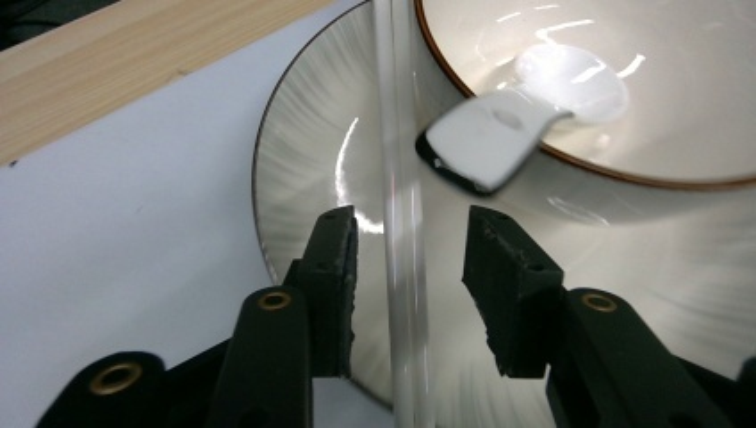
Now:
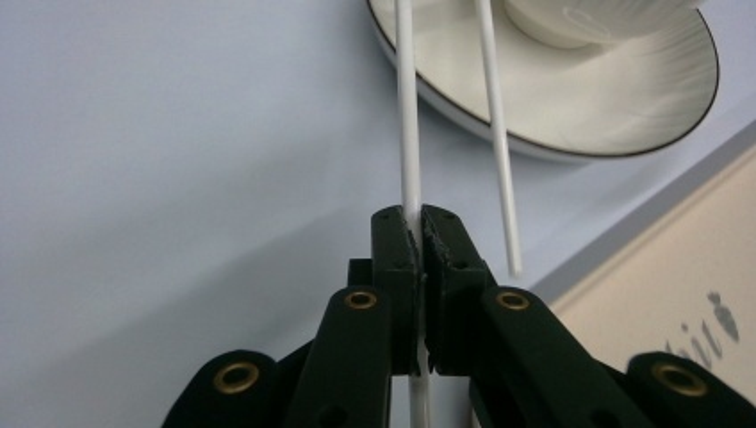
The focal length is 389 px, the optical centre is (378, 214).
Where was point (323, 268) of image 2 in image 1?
out of view
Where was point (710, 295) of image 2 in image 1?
out of view
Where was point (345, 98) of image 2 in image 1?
hidden
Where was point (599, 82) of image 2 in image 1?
[609, 240]
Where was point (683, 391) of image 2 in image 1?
on the gripper
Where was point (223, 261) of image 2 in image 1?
out of view
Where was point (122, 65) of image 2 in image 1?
[0, 303]
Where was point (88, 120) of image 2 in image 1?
out of view
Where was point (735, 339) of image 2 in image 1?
out of view
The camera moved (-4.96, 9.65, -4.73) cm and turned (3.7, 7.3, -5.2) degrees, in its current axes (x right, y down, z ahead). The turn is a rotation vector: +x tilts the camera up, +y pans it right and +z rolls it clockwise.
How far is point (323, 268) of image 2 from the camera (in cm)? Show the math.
Same point in image 1: out of view, so can't triangulate
Depth by eye: about 15.0 cm
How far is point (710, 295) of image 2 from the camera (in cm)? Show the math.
Same point in image 1: out of view, so can't triangulate
Depth by eye: about 16.8 cm
